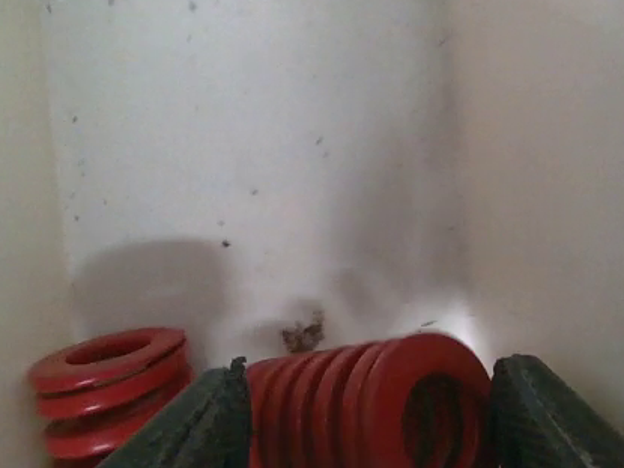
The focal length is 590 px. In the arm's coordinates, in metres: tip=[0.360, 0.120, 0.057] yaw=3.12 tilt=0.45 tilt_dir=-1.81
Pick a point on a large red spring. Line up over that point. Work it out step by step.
Large red spring: at (373, 434)
Spot straight below the gripper: (356, 393)
Offset right in the image ≈ 0.001 m
Offset up in the image ≈ 0.000 m
Image right, in the arm's axes = (cos(yaw), sin(yaw)) = (cos(3.12), sin(3.12)) = (-1.000, 0.022)
Image up, in the arm's axes = (-sin(yaw), cos(yaw)) = (-0.022, -1.000)
Move = offset right * image right + offset up * image up = 0.001 * (-1.000, 0.022) + 0.000 * (-0.022, -1.000) = (-0.001, 0.000) m
Target = tip + move = (0.360, 0.120) + (-0.001, 0.000) = (0.359, 0.120) m
Length of the move = sqrt((-0.001)^2 + 0.000^2) = 0.001 m
Lined up to begin with (within 0.02 m)? 0.001 < 0.02, so yes
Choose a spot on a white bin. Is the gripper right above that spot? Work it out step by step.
White bin: at (366, 62)
Spot straight below the gripper: (356, 393)
Offset right in the image ≈ 0.007 m
Offset up in the image ≈ 0.061 m
Image right, in the arm's axes = (cos(yaw), sin(yaw)) = (cos(3.12), sin(3.12)) = (-1.000, 0.022)
Image up, in the arm's axes = (-sin(yaw), cos(yaw)) = (-0.022, -1.000)
Move = offset right * image right + offset up * image up = 0.007 * (-1.000, 0.022) + 0.061 * (-0.022, -1.000) = (-0.008, -0.061) m
Target = tip + move = (0.360, 0.120) + (-0.008, -0.061) = (0.352, 0.059) m
Length of the move = sqrt((-0.008)^2 + (-0.061)^2) = 0.062 m
Lined up (within 0.02 m)? 0.062 >= 0.02, so no
